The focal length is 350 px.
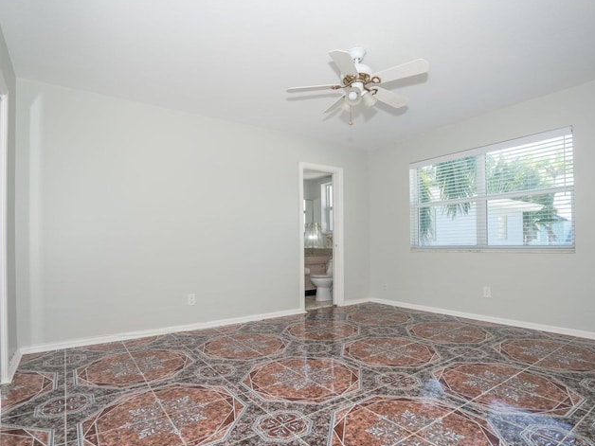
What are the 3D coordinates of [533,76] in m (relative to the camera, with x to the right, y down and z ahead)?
(2.13, -1.32, 3.21)

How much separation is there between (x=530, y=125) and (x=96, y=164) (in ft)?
14.7

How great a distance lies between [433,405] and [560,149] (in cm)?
306

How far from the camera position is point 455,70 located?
3.06 m

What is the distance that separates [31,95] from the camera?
10.3ft

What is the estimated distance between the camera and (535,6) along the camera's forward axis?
2247mm

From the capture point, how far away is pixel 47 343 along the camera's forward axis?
123 inches

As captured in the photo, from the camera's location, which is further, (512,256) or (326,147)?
(326,147)

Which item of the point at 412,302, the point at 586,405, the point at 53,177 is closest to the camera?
the point at 586,405

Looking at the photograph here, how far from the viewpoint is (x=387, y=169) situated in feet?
17.8

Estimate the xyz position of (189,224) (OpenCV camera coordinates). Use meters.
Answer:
(-1.20, 0.02, 3.92)

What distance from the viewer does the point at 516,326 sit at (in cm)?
385

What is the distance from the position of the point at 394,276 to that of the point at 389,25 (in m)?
3.64

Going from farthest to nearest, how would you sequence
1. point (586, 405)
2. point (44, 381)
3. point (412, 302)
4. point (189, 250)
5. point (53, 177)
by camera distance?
1. point (412, 302)
2. point (189, 250)
3. point (53, 177)
4. point (44, 381)
5. point (586, 405)

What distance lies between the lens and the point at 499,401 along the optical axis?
2.08 metres

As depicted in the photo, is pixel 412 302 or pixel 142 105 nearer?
pixel 142 105

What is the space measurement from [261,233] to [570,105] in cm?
353

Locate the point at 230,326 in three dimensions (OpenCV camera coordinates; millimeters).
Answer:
(-755, 1167, 4001)

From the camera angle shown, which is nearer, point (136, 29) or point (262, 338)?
point (136, 29)

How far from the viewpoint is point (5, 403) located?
6.85 ft

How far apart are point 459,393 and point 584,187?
257cm

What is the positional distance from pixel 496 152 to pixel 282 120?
8.33ft

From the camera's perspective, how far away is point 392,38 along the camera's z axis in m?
2.57
